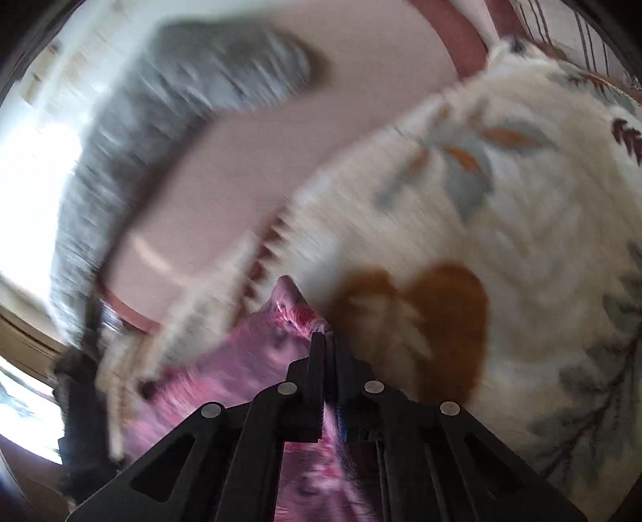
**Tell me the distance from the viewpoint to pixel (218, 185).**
26.6 cm

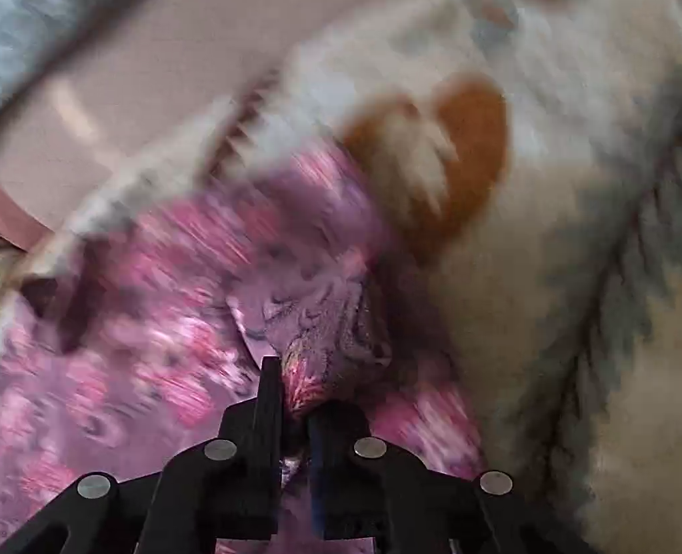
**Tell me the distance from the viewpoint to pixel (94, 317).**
21.6 cm

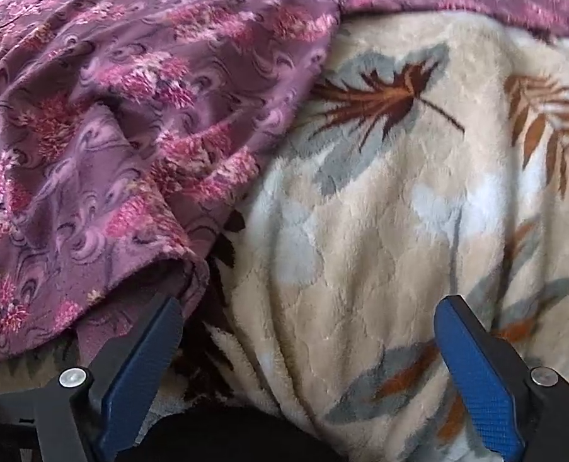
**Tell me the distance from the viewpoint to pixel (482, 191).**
20.8 cm

